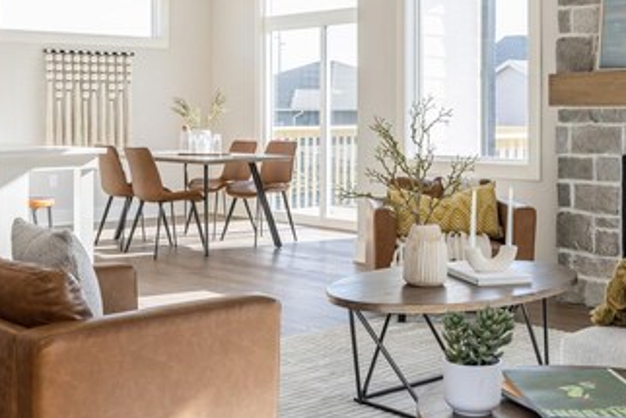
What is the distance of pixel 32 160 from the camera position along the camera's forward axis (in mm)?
5084

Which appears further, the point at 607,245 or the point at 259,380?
the point at 607,245

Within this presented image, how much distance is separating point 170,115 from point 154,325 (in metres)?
7.63

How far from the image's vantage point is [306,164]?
948 cm

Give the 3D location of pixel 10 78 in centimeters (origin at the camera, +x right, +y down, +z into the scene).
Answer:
(-279, -120, 879)

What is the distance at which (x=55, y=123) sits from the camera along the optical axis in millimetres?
9082

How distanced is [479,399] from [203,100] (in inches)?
345

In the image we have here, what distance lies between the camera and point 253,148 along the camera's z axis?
29.6ft

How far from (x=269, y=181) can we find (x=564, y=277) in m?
4.54

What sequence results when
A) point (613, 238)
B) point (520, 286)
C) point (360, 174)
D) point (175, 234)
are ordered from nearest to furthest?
point (520, 286) < point (613, 238) < point (360, 174) < point (175, 234)

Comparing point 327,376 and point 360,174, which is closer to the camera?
point 327,376

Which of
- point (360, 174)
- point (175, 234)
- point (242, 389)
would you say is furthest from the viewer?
point (175, 234)

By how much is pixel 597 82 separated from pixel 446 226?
1210 mm

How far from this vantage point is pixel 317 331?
16.7 feet

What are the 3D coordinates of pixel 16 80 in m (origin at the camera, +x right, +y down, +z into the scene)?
(-2.75, -1.19, 8.83)

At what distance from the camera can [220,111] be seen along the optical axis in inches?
372

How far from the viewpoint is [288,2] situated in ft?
31.2

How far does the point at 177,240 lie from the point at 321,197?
1570mm

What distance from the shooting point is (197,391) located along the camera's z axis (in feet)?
8.76

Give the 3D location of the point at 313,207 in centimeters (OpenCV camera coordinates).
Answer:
(1, -2, 950)

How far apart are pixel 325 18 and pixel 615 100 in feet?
13.7

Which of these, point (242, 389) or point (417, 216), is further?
point (417, 216)

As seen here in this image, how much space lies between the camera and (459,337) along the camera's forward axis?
1.76 m
